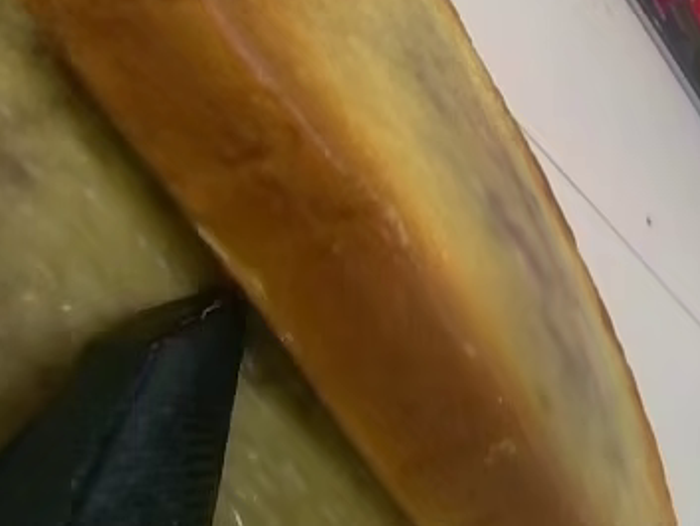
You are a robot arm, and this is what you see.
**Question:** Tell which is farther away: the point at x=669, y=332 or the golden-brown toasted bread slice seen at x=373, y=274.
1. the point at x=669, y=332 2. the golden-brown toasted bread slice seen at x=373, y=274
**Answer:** 1

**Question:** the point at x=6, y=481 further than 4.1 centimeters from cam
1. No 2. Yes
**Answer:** 2

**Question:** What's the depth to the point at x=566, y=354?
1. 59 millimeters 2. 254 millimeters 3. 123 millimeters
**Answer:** 3

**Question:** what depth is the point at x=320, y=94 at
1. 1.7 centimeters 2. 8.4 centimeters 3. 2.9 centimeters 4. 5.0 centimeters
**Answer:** 2

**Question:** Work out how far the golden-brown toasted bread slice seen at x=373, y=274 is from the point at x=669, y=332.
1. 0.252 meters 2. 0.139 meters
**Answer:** 1

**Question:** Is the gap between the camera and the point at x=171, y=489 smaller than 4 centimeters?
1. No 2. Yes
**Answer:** 1

